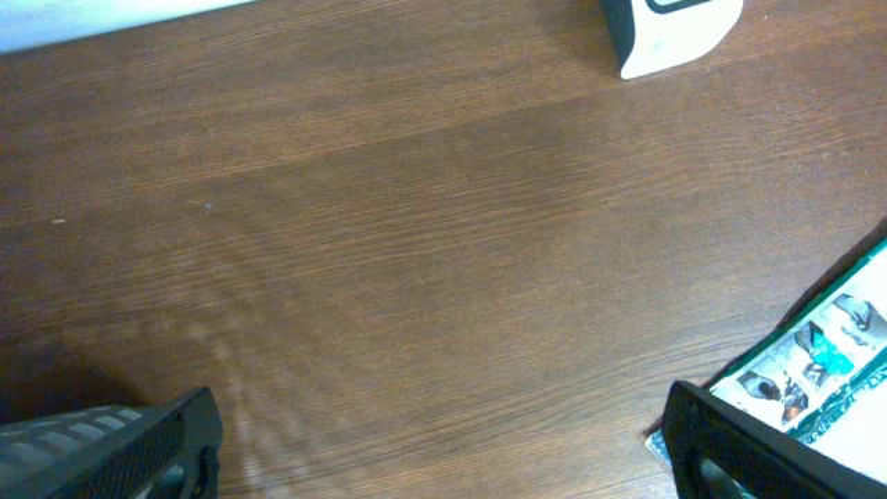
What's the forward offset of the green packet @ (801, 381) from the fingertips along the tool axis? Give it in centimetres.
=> 23cm.
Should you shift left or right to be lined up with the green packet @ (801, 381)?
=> Right.
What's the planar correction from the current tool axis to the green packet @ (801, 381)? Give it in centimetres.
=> Right 31cm / down 20cm.
